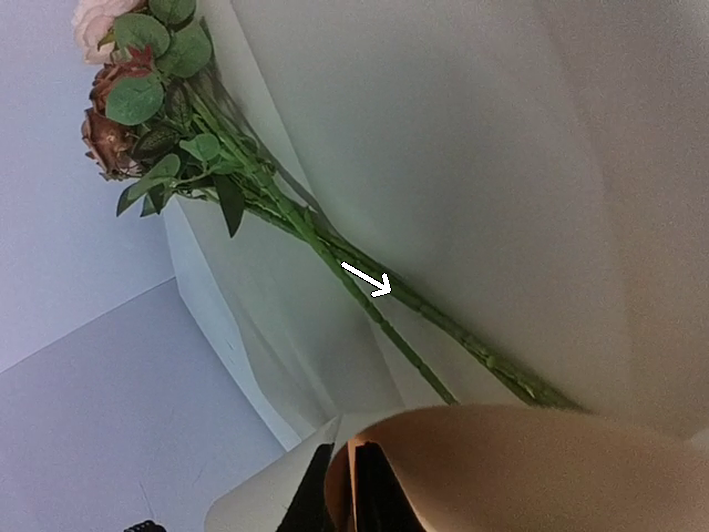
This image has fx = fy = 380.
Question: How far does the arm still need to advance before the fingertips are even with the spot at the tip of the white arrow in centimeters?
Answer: Still 8.3 centimeters.

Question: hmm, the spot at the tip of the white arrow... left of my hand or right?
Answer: right

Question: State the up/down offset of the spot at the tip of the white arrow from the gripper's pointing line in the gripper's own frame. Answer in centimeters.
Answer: It's 0.4 centimeters up.

